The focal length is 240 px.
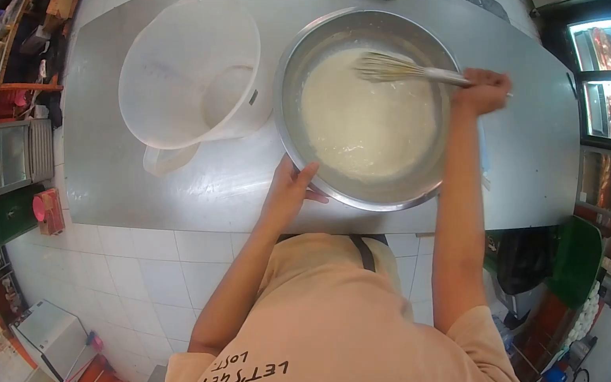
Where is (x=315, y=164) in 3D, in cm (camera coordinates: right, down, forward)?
(1.6, -4.1, 37.8)

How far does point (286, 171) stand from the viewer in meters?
0.371

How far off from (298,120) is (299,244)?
0.254m

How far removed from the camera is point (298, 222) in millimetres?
610

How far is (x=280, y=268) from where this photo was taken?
435mm

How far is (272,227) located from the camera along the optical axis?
0.349 m

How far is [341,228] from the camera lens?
0.614 m

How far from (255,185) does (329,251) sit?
21.2cm

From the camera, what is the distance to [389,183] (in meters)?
0.494

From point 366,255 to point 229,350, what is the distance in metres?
0.304

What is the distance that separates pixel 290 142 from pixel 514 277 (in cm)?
108.5

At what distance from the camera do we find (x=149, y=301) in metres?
1.491

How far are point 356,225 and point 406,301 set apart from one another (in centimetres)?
29.8

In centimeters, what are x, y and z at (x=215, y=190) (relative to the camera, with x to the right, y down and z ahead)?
(-20.4, -0.4, 52.4)

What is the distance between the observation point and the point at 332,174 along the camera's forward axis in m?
0.487

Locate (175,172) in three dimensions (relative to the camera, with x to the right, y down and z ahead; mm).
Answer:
(-309, -49, 518)

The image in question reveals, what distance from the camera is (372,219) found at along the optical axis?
64.0cm
